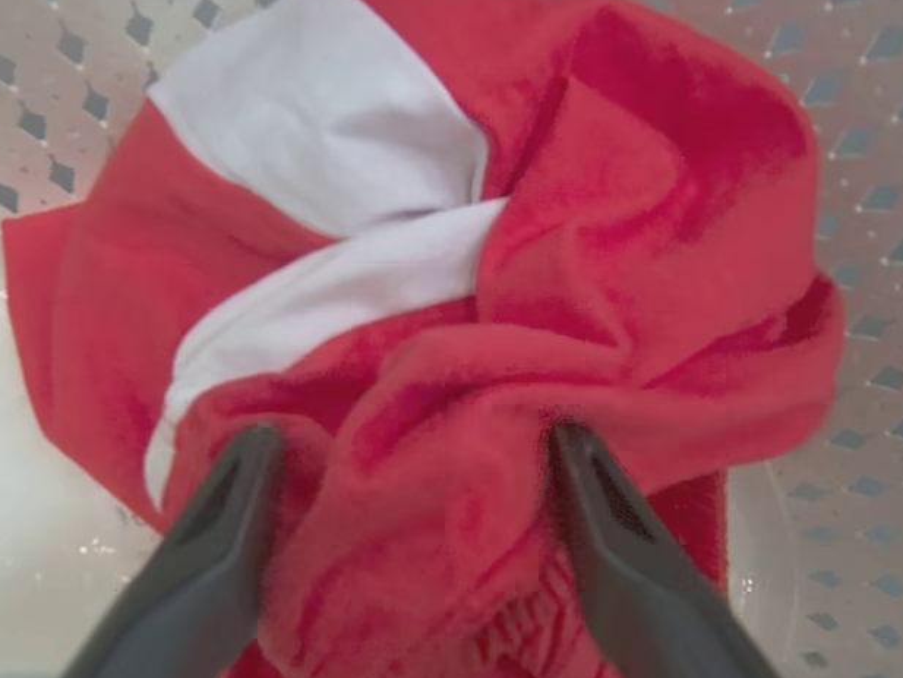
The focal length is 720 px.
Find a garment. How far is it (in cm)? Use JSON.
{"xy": [435, 235], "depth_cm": 11.4}
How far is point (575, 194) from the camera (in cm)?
11.3
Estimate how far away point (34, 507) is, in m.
0.167
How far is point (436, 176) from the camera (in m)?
0.117
